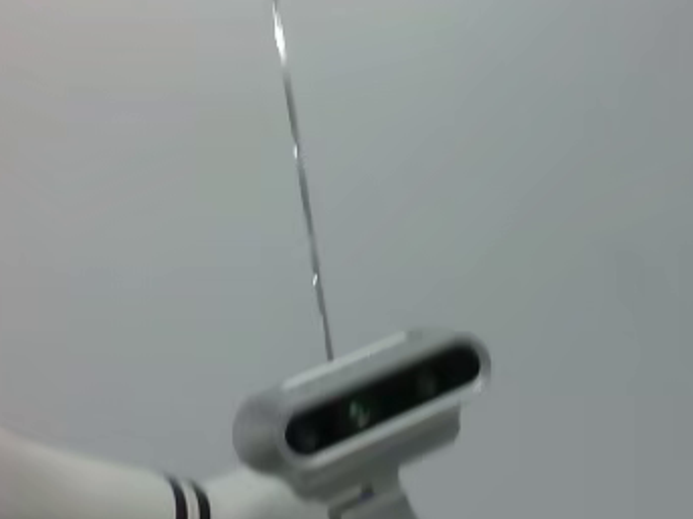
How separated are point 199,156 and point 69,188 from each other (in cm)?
8.7

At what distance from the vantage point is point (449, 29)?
0.90 m

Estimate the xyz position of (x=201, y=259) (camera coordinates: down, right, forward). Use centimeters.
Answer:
(0.0, -9.7, 83.7)

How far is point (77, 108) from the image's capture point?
84.8 centimetres

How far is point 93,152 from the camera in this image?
2.763ft

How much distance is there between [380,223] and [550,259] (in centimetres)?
12.6

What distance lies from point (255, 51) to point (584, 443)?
361mm

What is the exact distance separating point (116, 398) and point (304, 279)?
14.4 centimetres

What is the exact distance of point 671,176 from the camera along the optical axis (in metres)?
0.90

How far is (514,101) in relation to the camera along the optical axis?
896 mm

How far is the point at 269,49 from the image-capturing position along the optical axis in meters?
0.88

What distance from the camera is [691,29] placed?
36.57 inches

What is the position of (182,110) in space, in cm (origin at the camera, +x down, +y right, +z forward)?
(-10.3, -11.2, 85.9)

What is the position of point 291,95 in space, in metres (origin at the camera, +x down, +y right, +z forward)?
(-0.116, -0.038, 0.874)

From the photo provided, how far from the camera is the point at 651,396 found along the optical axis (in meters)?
0.86

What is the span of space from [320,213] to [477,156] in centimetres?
12.3

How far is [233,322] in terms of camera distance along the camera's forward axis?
831 mm

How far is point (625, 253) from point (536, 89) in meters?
0.14
